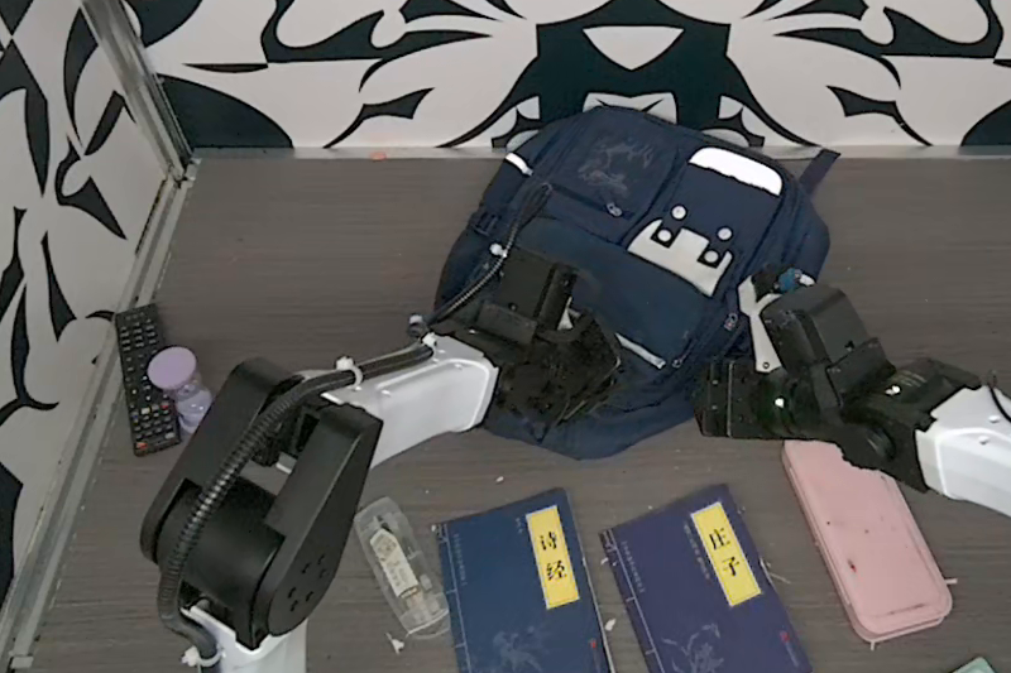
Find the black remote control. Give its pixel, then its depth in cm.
(139, 328), 104.0 cm
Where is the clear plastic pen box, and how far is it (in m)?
(415, 594), 0.866 m
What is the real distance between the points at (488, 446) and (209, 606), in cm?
44.6
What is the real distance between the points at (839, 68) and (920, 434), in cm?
68.8
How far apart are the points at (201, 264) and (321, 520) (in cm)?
76.9
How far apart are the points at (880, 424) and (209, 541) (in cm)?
41.7
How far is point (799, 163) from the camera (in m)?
1.24
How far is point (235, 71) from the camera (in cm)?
119.8
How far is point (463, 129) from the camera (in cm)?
126.5
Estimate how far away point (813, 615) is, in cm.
87.2
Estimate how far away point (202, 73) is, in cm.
118.2
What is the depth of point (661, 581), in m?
0.88
